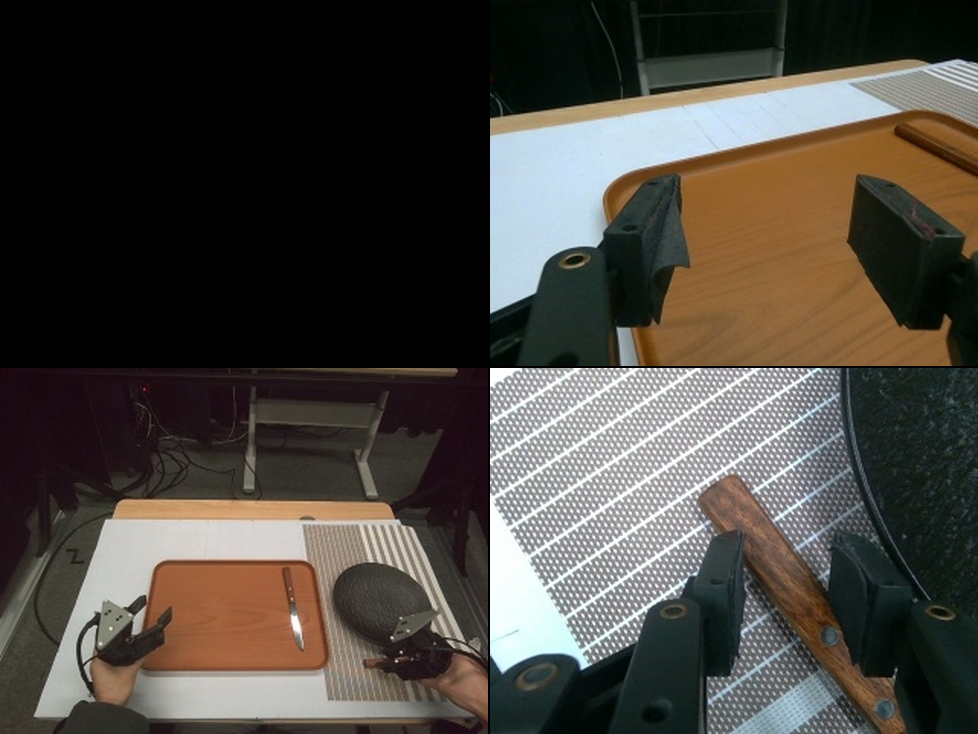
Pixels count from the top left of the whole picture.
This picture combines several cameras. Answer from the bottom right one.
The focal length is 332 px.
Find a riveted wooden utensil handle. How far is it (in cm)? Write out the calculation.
Pixel: (797, 589)
Edges: (789, 624), (824, 597)
Span in pixels = sqrt((824 - 789)^2 + (624 - 597)^2) = 44 px
Actual span ≈ 1.3 cm
Depth = focal length * actual span / span in pixels = 332 * 1.3 / 44 = 9.8 cm
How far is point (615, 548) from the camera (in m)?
0.12
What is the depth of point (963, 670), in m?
0.05
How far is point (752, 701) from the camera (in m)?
0.11
